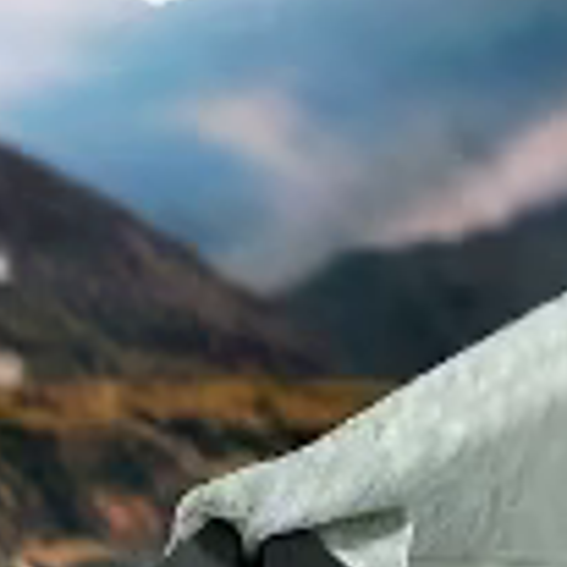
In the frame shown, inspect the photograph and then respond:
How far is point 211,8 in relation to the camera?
100.3 centimetres

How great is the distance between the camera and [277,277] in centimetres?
85.4

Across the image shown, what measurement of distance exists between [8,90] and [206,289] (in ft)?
0.65

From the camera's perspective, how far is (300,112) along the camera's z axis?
37.63 inches

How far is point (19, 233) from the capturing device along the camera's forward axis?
0.81 meters

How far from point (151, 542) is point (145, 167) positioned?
278 millimetres

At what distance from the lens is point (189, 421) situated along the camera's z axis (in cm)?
76.4

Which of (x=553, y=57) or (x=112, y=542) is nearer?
(x=112, y=542)

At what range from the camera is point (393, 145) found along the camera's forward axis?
963 mm

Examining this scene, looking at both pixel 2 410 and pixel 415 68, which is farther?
pixel 415 68

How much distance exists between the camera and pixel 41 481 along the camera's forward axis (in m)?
0.71

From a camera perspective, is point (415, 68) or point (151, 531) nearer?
point (151, 531)

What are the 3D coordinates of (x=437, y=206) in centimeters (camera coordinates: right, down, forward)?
(10.8, -5.4, 93.6)

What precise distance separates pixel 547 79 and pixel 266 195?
29.4cm

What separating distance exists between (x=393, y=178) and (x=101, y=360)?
27.7cm

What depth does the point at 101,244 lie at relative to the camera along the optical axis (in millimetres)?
827

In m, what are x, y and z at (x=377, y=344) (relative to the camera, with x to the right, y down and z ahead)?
(0.059, 0.039, 0.841)

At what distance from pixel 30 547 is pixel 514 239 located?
16.62 inches

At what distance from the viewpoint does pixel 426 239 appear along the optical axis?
913 millimetres

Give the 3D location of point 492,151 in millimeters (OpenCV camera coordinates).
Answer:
(154, -97, 988)

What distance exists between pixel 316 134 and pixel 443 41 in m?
0.17
